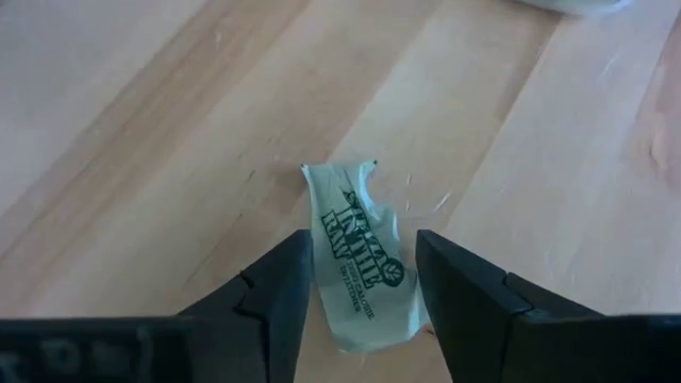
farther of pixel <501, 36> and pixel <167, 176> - Pixel <501, 36>
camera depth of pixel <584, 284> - 114 mm
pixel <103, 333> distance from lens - 34 mm
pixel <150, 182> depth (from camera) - 113 mm
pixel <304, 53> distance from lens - 133 mm
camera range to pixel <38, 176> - 111 mm
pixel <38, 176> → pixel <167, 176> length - 41 mm
